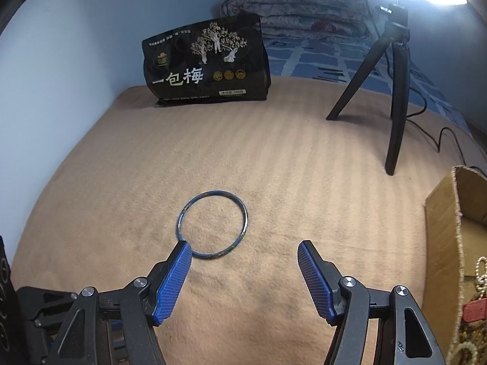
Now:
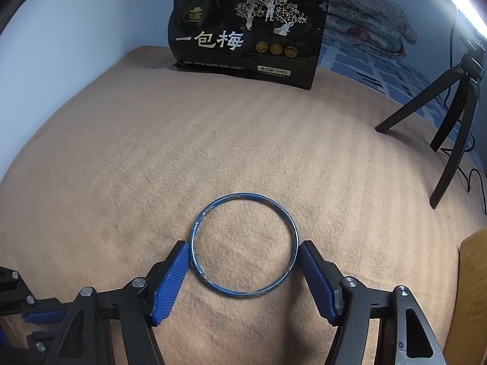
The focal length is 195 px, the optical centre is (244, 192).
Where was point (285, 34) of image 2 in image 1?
[232, 60]
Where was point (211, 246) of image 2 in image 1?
[188, 228]
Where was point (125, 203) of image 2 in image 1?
[135, 213]
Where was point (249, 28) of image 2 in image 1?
[205, 62]
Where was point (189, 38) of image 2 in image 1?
[162, 80]
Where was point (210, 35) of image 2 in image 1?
[177, 75]
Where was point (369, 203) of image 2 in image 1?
[307, 182]
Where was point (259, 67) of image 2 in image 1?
[220, 92]
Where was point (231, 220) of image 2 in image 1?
[200, 210]
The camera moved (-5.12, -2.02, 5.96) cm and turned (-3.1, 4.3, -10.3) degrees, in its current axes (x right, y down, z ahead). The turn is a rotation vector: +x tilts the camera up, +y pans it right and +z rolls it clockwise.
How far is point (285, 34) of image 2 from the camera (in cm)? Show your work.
Same point in image 1: (232, 60)
Lens distortion: too large to triangulate
Depth by eye ~ 18.6 cm
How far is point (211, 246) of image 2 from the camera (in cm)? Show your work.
Same point in image 1: (188, 228)
Lens distortion: small
Without the rotation = (188, 228) rotated by (3.1, -4.3, 10.3) degrees = (168, 206)
Parallax in x = 168 - 211 = -43 px
Pixels from centre = 168 - 244 = -76 px
Depth = (focal length * move right - pixels from centre * move ahead) / parallax = (195 * (-5.12) - (-76) * 5.96) / (-43) = (-998.4 - (-452.96)) / (-43) = -545.44 / (-43) = 12.7 cm
